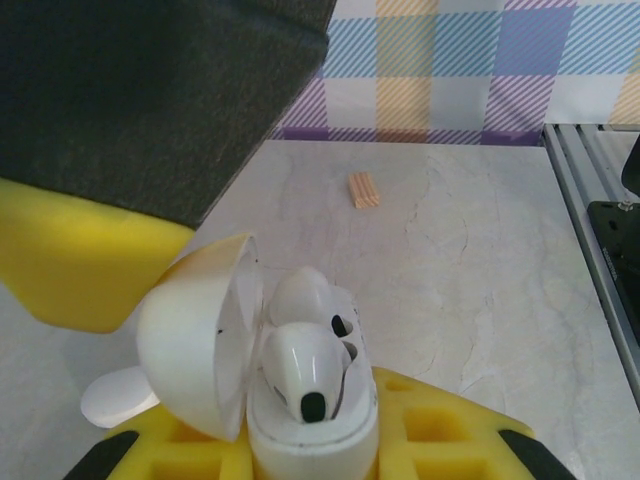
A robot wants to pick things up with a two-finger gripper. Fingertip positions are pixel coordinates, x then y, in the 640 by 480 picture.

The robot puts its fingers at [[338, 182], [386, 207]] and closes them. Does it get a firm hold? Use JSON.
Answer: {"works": true}

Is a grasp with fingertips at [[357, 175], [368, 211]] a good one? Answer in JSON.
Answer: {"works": true}

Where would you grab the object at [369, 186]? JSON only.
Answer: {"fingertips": [[342, 195], [381, 189]]}

